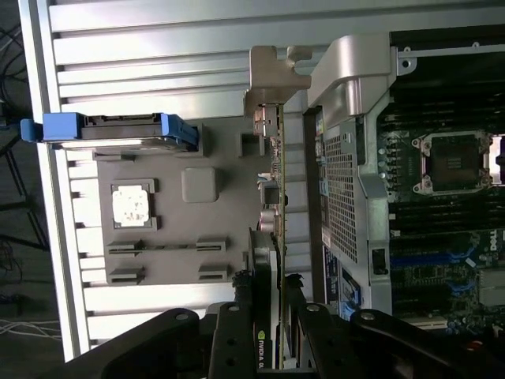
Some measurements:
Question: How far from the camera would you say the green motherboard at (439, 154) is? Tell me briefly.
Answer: Roughly 373 millimetres from the viewpoint.

